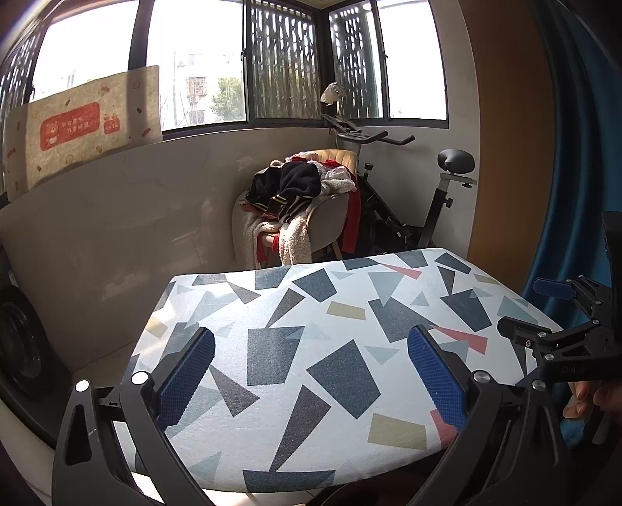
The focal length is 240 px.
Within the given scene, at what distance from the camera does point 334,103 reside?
166.3cm

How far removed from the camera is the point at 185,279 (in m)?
0.663

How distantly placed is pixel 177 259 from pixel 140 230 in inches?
10.70

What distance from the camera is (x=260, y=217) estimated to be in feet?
3.890

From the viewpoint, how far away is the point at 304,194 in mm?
977

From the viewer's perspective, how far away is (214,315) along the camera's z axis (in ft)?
1.707

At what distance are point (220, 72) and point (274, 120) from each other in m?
0.531

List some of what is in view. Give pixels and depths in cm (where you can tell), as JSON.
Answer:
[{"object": "blue curtain", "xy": [575, 156]}, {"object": "exercise bike", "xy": [437, 209], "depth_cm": 109.4}, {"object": "printed mat", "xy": [86, 125]}]

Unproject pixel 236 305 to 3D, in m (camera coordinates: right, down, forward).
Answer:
(-0.177, 0.113, 0.556)

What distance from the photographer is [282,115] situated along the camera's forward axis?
1506 millimetres

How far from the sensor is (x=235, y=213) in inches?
49.61

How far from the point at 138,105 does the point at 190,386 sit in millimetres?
1434

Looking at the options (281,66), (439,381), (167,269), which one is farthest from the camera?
(281,66)

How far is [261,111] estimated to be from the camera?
138.9cm

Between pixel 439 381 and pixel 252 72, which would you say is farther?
pixel 252 72

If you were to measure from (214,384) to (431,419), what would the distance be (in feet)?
1.157

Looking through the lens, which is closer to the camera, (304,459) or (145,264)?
(304,459)

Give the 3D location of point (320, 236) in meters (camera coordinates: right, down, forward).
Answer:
(0.053, -0.102, 1.081)
